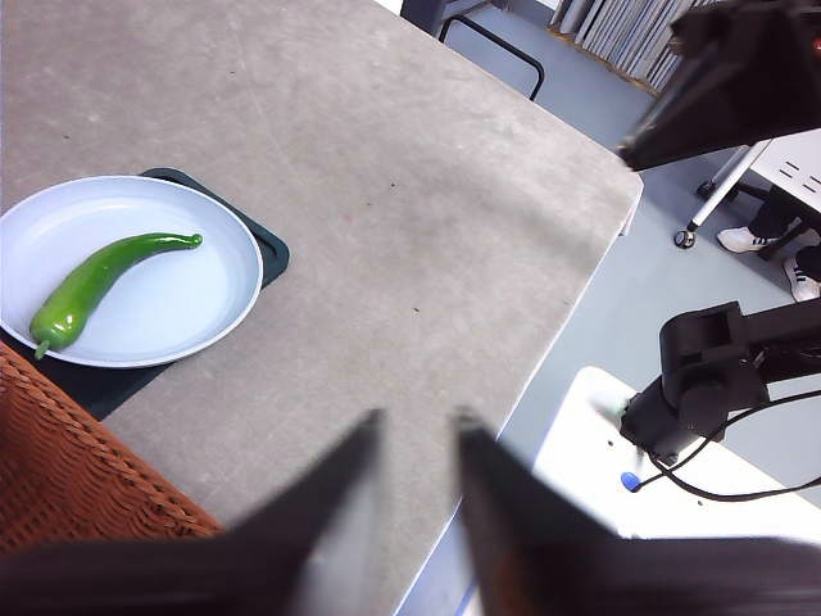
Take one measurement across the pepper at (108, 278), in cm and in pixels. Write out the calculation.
Real span ≈ 13.8 cm
Edge pixels: (32, 336), (166, 234)
Apparent span = √((166 − 32)² + (336 − 234)²) = 168 px
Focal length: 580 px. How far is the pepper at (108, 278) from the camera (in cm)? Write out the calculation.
Distance = focal length × real span / apparent span = 580 × 13.8 / 168 = 47.6 cm
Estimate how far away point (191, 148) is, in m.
0.616
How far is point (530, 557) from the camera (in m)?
0.070
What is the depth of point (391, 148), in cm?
73.7
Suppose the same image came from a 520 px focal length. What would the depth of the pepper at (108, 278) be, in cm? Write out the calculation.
Distance = focal length × real span / apparent span = 520 × 13.8 / 168 = 42.7 cm
